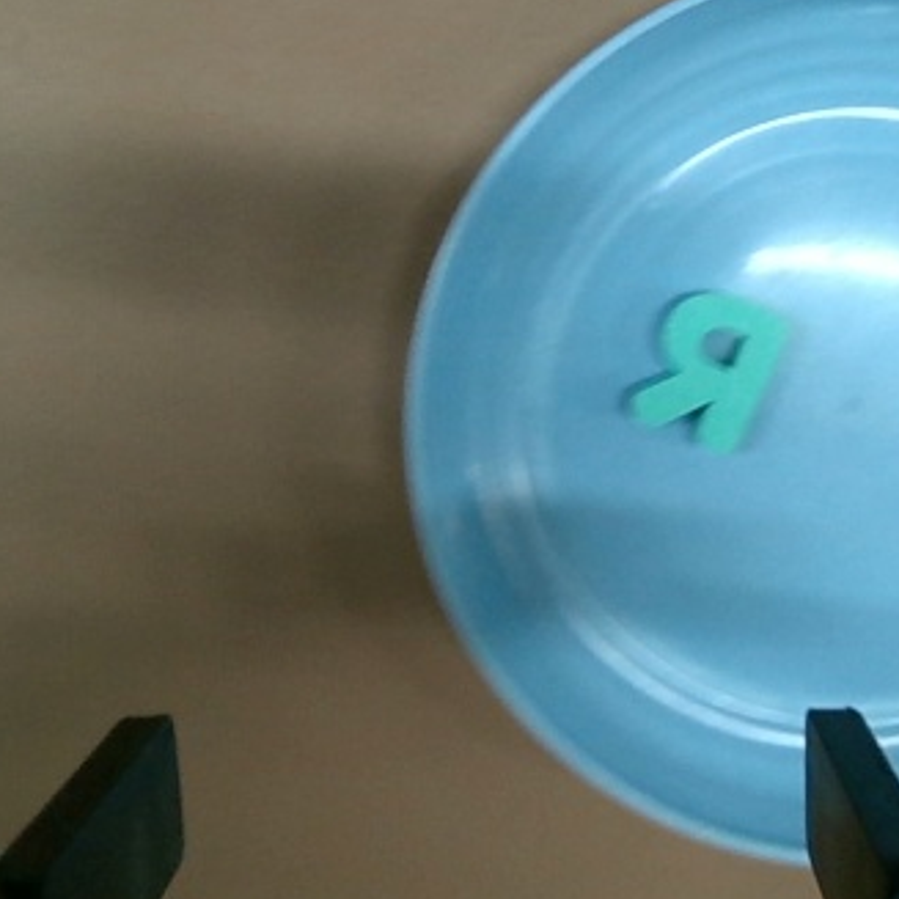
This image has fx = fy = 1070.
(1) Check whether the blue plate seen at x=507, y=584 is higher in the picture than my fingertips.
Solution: yes
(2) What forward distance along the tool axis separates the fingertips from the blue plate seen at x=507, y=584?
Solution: 7.6 centimeters
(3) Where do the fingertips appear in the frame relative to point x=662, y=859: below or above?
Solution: above
